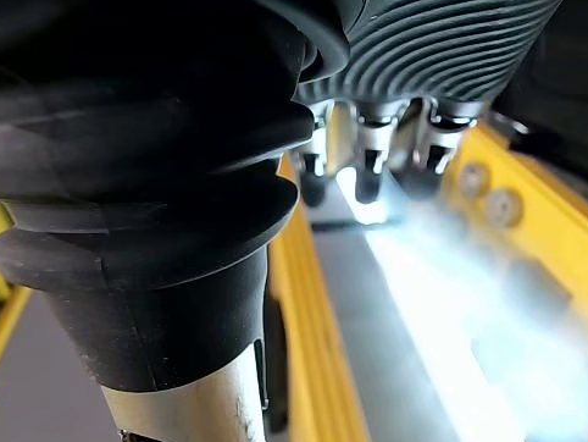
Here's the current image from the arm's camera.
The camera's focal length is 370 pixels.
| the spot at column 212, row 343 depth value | 78 millimetres |
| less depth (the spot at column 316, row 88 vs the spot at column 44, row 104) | the spot at column 44, row 104 |
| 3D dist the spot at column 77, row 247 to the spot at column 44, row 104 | 22 millimetres |
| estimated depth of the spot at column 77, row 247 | 62 millimetres |
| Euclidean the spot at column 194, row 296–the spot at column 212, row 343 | 14 millimetres |
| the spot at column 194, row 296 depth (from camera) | 70 millimetres |
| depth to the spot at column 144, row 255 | 61 millimetres |
